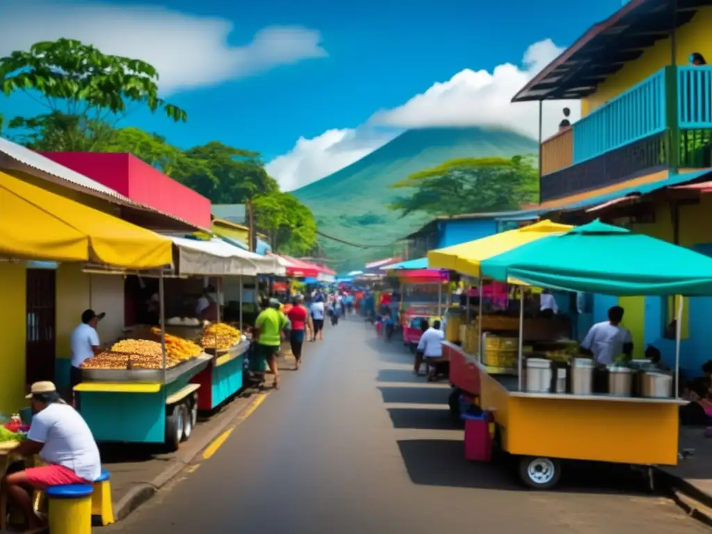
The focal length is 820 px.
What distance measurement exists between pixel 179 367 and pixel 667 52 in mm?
11801

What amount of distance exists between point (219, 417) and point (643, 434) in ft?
24.3

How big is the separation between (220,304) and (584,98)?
12.0 m

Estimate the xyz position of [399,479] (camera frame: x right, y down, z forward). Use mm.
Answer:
(488, 2386, 9172)

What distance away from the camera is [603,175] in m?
17.6

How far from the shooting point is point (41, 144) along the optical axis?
3192cm

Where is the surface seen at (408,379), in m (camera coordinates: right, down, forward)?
(1.25, 2.67, 19.45)

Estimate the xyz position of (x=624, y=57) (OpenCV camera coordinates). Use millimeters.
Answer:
(6087, -4761, 18547)

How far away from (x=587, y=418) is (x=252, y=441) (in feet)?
15.9

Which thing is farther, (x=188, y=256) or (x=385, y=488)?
(x=188, y=256)

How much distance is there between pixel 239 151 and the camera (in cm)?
7019

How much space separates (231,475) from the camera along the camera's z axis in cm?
932

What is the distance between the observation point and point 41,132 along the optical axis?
33125 millimetres

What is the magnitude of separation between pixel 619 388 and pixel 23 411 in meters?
6.95

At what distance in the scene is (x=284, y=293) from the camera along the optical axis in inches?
1657

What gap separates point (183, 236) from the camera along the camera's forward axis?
20562 millimetres

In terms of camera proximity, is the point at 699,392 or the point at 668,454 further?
the point at 699,392

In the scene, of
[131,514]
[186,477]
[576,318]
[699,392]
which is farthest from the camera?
[576,318]

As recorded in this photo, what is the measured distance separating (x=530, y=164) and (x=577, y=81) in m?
35.2

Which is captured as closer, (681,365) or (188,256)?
(188,256)

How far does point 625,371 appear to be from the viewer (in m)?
8.71

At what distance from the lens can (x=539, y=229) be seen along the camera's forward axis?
469 inches

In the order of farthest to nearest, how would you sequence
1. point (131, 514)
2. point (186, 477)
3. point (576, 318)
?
point (576, 318) > point (186, 477) > point (131, 514)
